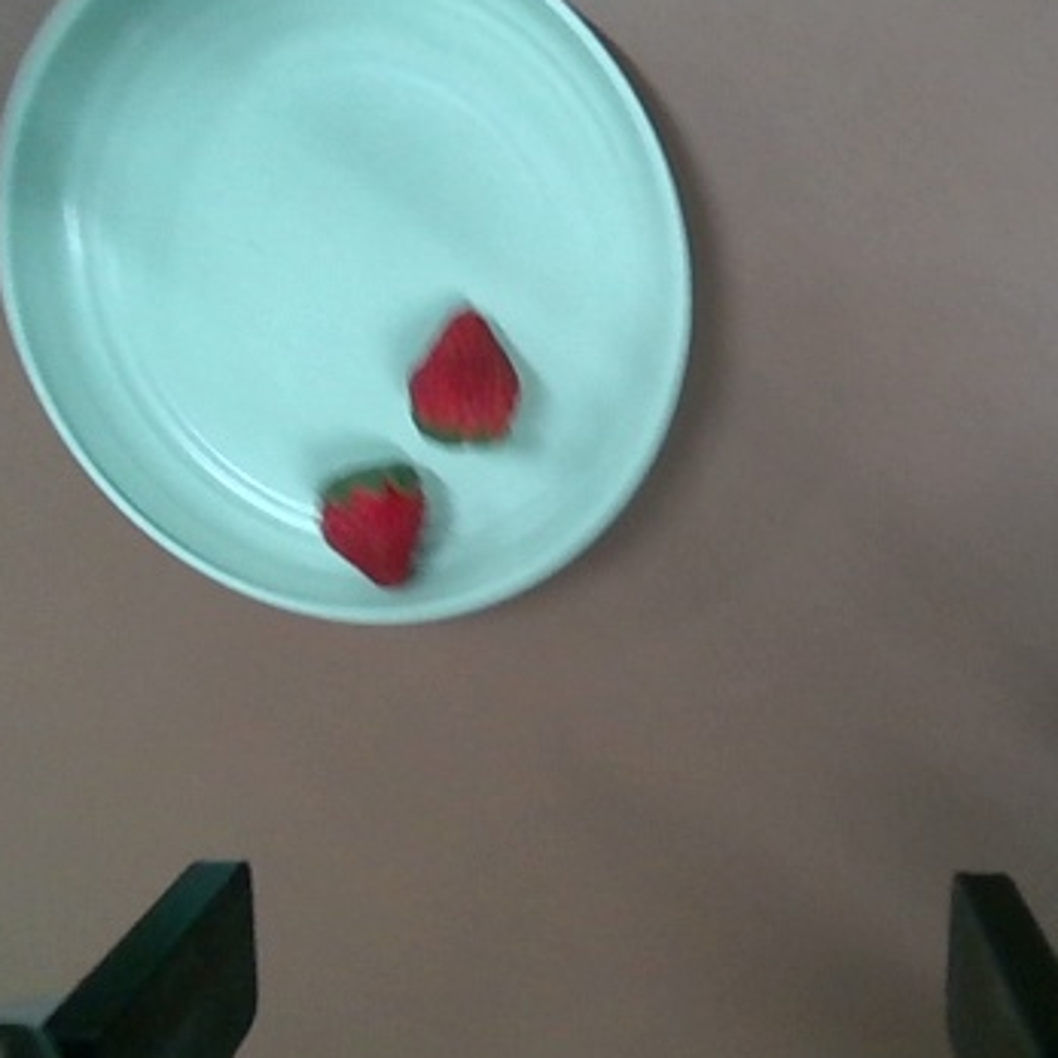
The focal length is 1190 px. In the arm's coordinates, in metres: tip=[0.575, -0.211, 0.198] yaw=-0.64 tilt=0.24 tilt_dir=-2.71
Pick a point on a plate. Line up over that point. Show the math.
Plate: pixel (208, 144)
Going straight down, the gripper lands at: (721, 499)
Gap right in the picture: about -0.148 m
Gap up in the picture: about 0.105 m
Picture right, in the arm's axes = (cos(yaw), sin(yaw)) = (cos(-0.64), sin(-0.64)) = (0.802, -0.597)
Picture up, in the arm's axes = (-sin(yaw), cos(yaw)) = (0.597, 0.802)
Move = gap right * picture right + gap up * picture up = -0.148 * (0.802, -0.597) + 0.105 * (0.597, 0.802) = (-0.056, 0.173) m
New position = tip + move = (0.575, -0.211) + (-0.056, 0.173) = (0.519, -0.038) m
Distance to move = sqrt((-0.056)^2 + 0.173^2) = 0.182 m
Lined up before the move (within 0.02 m)? 0.182 >= 0.02, so no
